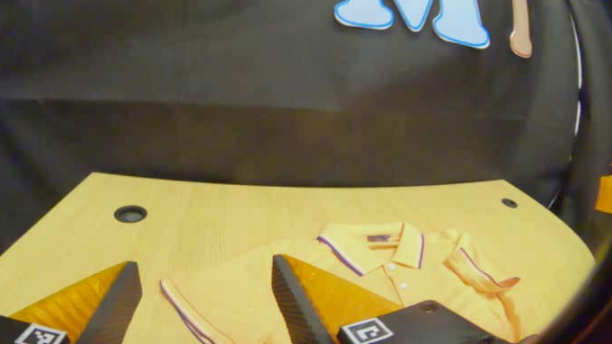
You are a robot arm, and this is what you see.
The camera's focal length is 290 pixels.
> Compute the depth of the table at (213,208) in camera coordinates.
About 49.0 centimetres.
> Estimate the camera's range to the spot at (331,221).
Roughly 51.3 centimetres from the viewpoint.
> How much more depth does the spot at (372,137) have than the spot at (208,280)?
28.6 centimetres farther.
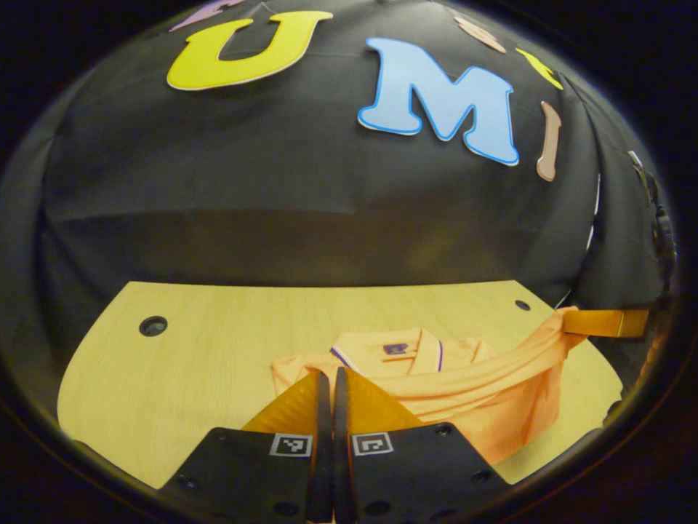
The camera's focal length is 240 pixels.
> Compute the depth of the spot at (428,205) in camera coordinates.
About 45.4 centimetres.
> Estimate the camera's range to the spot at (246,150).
Roughly 33.0 centimetres from the viewpoint.
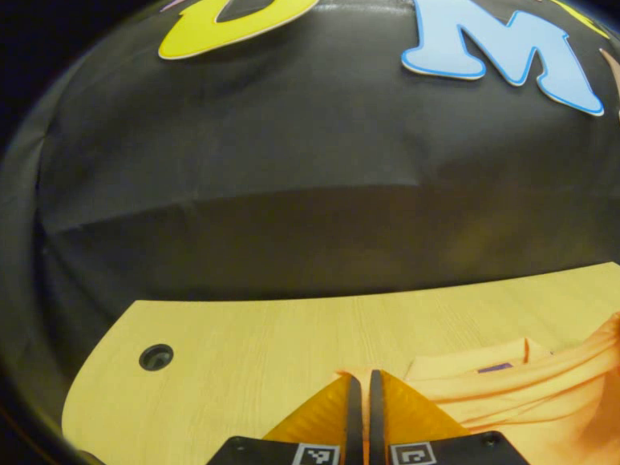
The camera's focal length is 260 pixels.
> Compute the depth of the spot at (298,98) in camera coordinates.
About 28.8 centimetres.
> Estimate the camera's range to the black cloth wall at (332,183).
Roughly 31.8 centimetres from the viewpoint.
